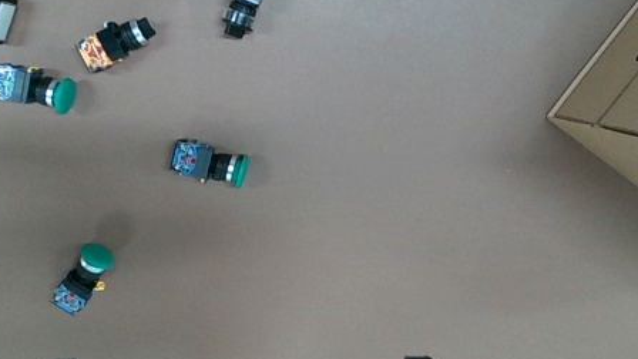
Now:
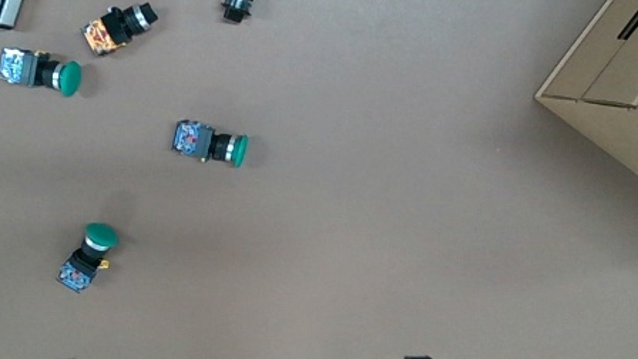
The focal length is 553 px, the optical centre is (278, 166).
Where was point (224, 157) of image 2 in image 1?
[224, 177]
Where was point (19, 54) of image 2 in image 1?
[11, 71]
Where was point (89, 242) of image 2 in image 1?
[83, 264]
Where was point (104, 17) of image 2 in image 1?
[100, 33]
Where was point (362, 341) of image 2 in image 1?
out of view
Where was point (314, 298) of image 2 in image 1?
[315, 320]
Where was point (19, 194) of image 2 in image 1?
[12, 213]
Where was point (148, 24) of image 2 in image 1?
[146, 40]
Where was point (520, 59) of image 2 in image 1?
[532, 77]
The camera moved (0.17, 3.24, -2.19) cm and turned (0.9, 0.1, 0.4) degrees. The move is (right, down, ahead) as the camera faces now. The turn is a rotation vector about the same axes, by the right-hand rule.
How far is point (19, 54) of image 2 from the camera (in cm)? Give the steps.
Match in image 1: (11, 71)
Lens distortion: small
Corrected for the turn = (11, 71) rotated by (-0.9, -0.1, -0.4) degrees = (10, 82)
Parallax in y = 82 - 54 = 28 px
Pixels from centre = 82 - 166 = -84 px
Depth = (focal length * move down - pixels from centre * move ahead) / parallax = (553 * 3.24 - (-84) * (-2.19)) / 28 = (1791.72 - 183.96) / 28 = 1607.76 / 28 = 57.4 cm
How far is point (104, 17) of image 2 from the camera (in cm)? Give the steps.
Match in image 1: (100, 33)
Lens distortion: small
Corrected for the turn = (100, 33) rotated by (-0.9, -0.1, -0.4) degrees = (99, 43)
Parallax in y = 43 - 17 = 26 px
Pixels from centre = 43 - 166 = -123 px
Depth = (focal length * move down - pixels from centre * move ahead) / parallax = (553 * 3.24 - (-123) * (-2.19)) / 26 = (1791.72 - 269.37) / 26 = 1522.35 / 26 = 58.6 cm
